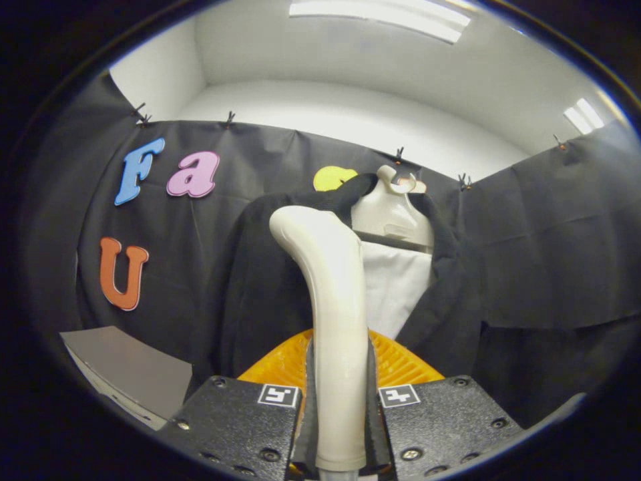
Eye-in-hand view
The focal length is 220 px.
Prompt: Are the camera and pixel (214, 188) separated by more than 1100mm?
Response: Nope.

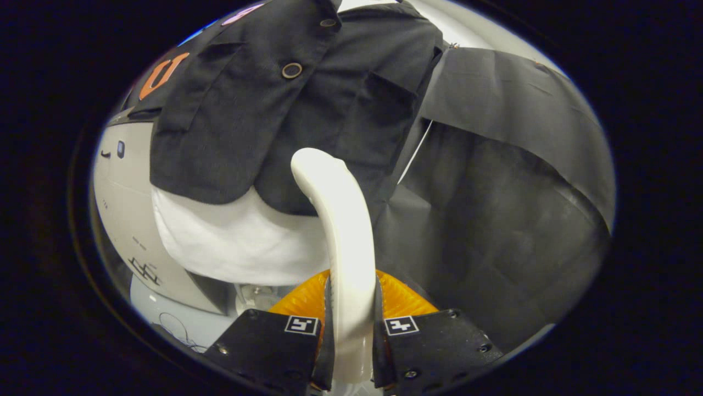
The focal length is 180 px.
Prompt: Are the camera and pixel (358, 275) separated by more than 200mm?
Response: Nope.

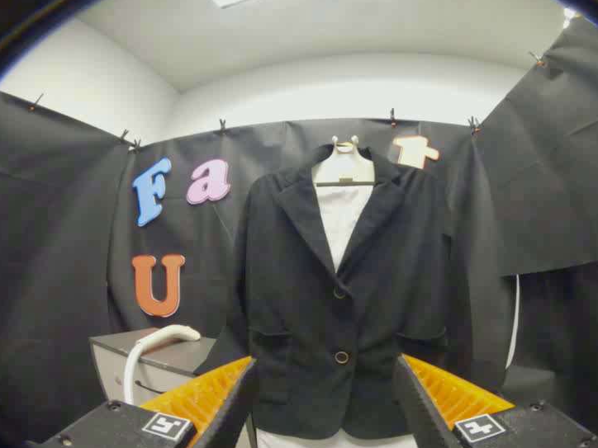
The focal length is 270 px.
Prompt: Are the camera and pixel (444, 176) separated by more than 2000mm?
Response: Nope.

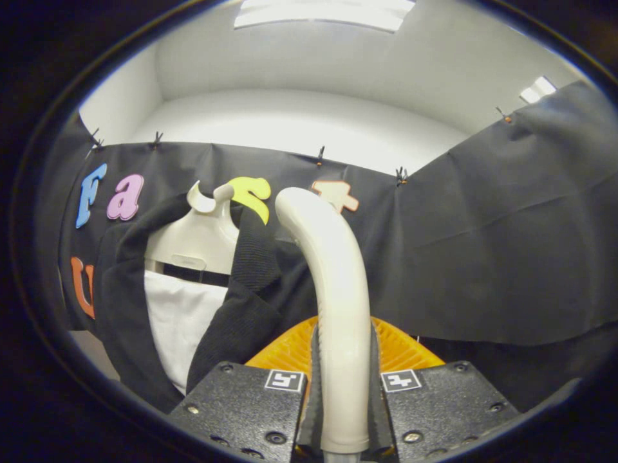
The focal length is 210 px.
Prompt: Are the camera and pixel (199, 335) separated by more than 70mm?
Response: Yep.

